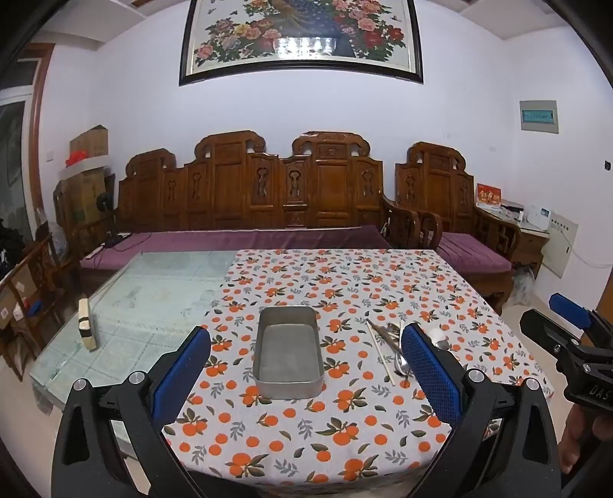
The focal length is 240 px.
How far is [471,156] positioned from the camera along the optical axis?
140.2 centimetres

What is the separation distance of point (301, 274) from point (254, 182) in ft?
3.231

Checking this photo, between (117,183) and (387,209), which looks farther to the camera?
(117,183)

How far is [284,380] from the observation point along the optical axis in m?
0.400

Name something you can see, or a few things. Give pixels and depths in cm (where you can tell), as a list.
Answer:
- utensils [388,339]: 48.9 cm
- orange-print tablecloth [306,441]: 28.9 cm
- glass-topped table [145,303]
- empty metal tray [288,358]: 45.1 cm
- small block [87,326]
- carved wooden sofa [248,199]: 151.8 cm

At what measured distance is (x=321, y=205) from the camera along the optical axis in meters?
1.525

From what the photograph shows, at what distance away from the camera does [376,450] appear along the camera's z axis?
0.872 feet

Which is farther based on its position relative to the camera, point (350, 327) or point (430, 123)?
point (430, 123)

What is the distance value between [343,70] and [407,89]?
18.93 inches

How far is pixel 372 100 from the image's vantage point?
1321 millimetres

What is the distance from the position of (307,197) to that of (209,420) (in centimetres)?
140.2

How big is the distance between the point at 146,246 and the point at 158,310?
953 mm

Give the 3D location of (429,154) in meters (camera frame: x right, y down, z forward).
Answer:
(0.894, -0.772, 1.420)

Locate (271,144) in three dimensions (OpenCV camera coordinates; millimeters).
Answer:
(-237, -795, 1459)

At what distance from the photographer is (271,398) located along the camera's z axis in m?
0.362

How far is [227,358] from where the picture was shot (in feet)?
1.455

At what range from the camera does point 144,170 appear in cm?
145.0

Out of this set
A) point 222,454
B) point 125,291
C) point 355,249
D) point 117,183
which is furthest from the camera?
point 117,183
